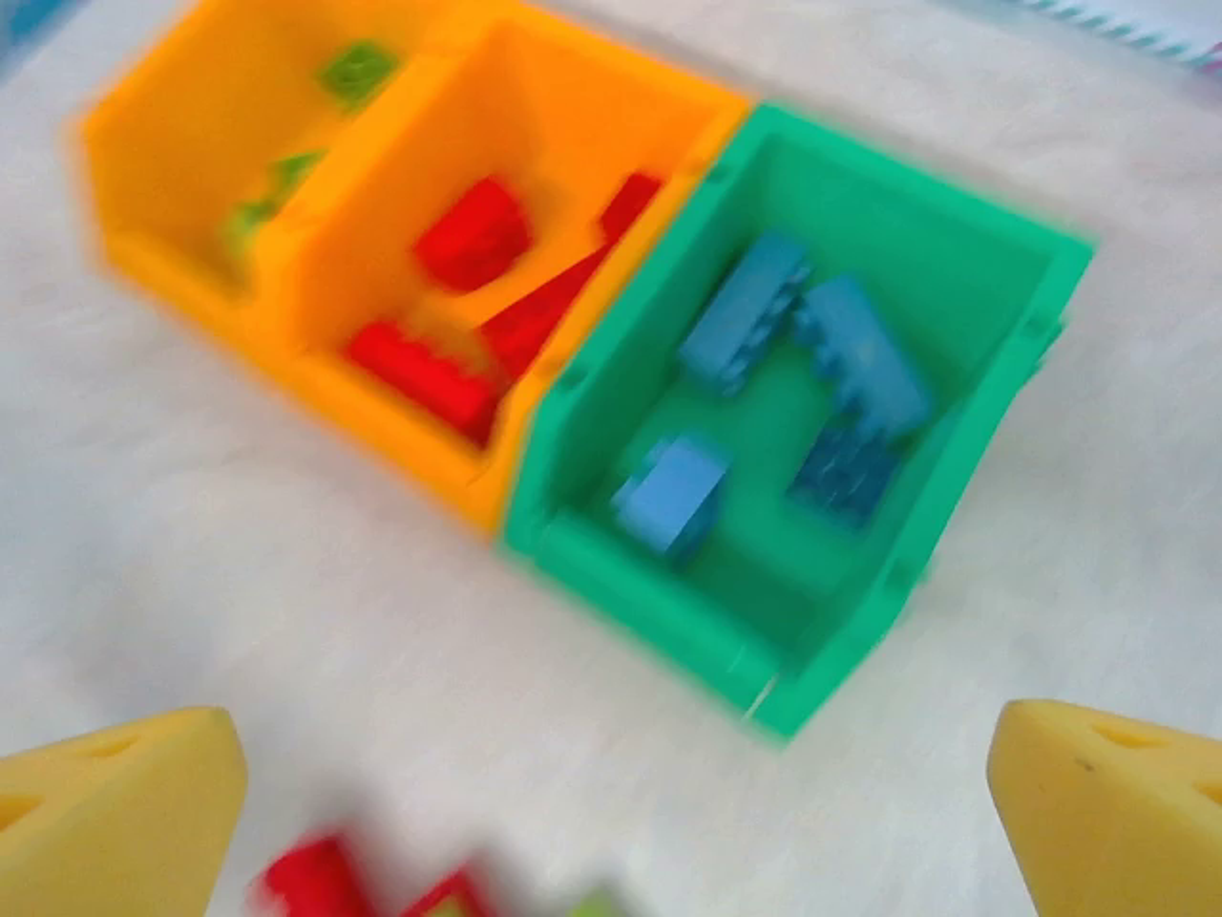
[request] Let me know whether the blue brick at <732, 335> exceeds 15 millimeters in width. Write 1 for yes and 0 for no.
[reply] 1
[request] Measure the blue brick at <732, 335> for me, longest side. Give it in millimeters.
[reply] 66 millimeters
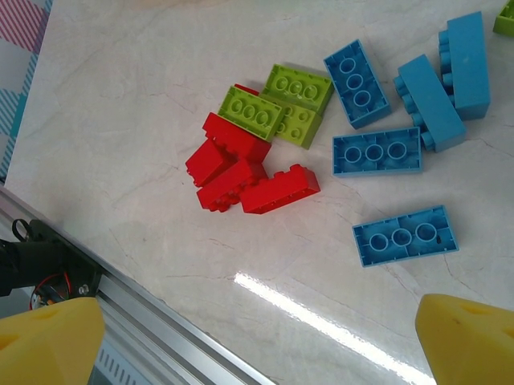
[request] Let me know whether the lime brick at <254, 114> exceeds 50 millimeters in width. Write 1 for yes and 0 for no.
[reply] 0
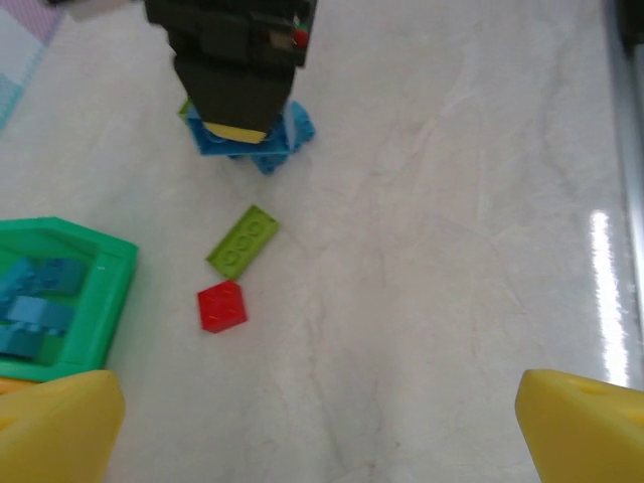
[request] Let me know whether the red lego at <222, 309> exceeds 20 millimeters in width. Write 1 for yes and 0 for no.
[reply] 1
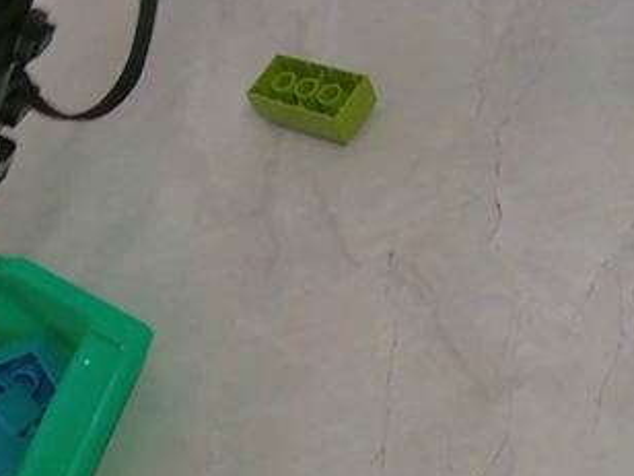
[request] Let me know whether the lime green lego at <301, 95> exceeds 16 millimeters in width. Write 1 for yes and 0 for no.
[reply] 1
